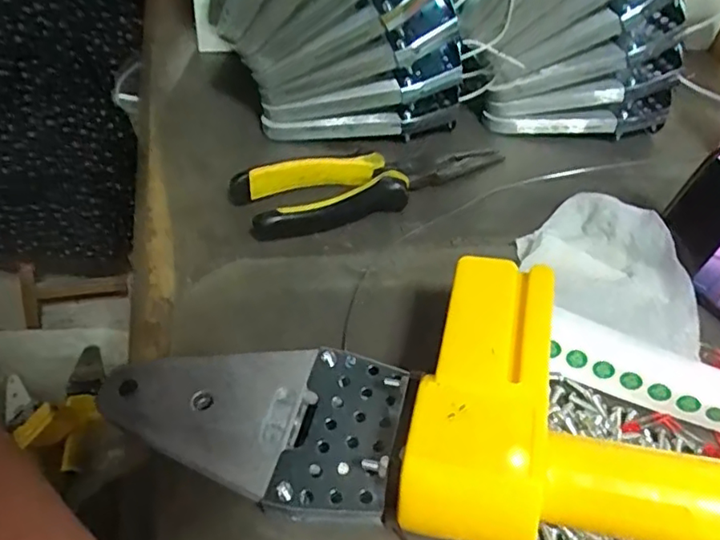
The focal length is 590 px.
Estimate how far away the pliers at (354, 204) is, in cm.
37.8
